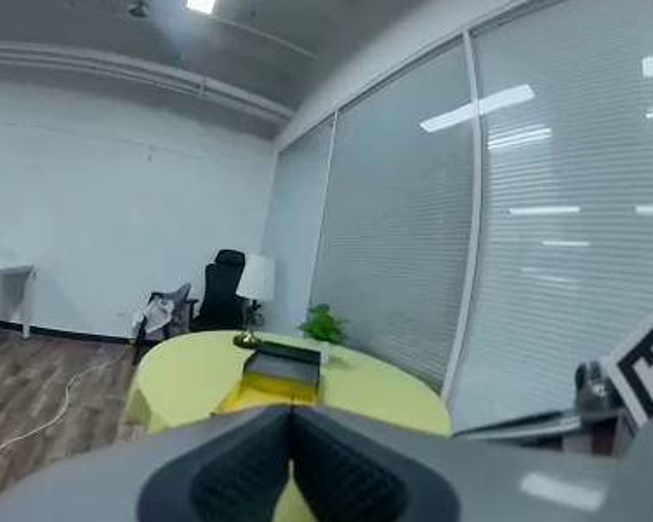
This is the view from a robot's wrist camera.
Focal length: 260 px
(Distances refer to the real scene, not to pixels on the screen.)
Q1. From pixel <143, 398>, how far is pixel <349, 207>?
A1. About 4.8ft apart.

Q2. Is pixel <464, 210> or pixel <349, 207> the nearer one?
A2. Pixel <464, 210>, by the look of it.

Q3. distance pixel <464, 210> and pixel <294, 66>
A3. approx 8.4ft

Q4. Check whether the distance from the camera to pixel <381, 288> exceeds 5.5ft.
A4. No.

